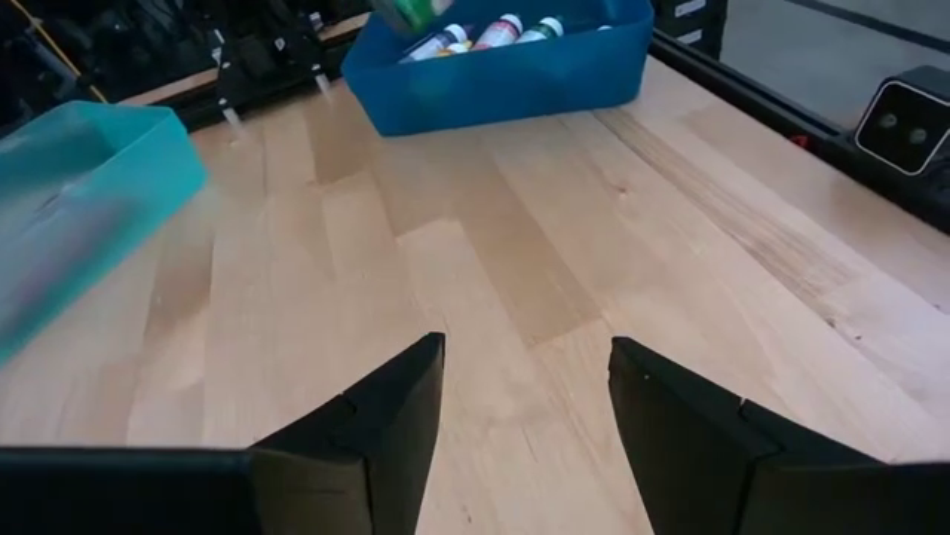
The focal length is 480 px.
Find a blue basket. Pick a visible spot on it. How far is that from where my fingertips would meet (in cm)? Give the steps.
Where the fingertips would meet: at (524, 356), depth ≈ 11.0 cm
Blue basket: at (572, 73), depth ≈ 39.0 cm
Forward = object depth − fingertip depth = 39.0 − 11.0 = 28.0 cm
Right of the fingertips ≈ 6.5 cm
Down from the fingertips ≈ -18.1 cm
Total distance = √(forward² + right² + down²) = √(28.0² + 6.5² + (-18.1)²) = 34.0 cm
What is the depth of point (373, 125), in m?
0.442
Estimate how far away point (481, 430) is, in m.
0.243
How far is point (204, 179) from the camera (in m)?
0.461
